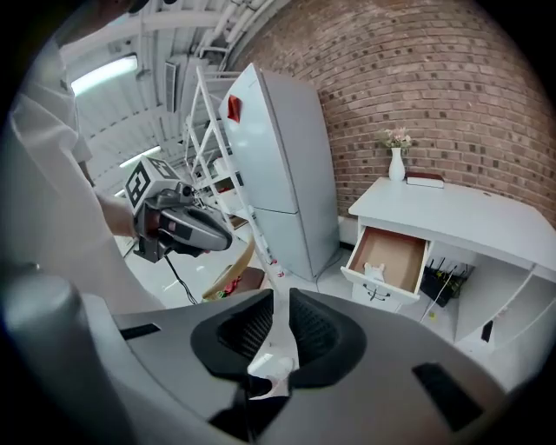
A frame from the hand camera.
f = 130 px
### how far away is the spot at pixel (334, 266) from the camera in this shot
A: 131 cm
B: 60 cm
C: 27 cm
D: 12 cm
A: 131 cm

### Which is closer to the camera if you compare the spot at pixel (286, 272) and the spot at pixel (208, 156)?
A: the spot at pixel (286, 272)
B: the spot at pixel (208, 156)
A: the spot at pixel (286, 272)

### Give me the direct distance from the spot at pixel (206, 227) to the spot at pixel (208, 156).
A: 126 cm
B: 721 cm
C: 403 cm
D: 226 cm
D: 226 cm

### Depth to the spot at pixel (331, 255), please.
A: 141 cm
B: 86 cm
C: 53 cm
A: 141 cm

